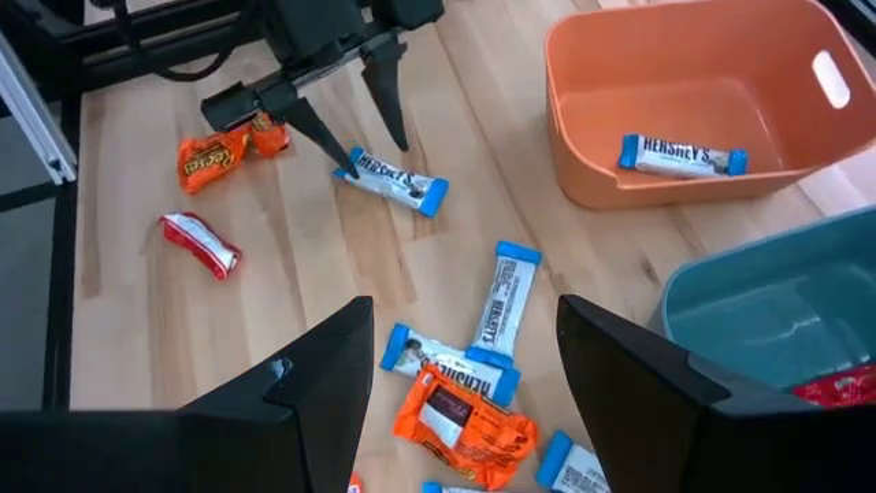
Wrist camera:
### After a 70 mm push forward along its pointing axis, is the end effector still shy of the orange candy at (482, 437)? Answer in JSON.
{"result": true}

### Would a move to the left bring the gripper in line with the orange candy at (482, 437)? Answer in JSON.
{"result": false}

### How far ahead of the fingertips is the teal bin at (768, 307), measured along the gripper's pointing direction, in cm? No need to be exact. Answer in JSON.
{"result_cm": 18}

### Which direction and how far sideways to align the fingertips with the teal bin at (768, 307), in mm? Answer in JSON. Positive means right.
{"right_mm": 224}

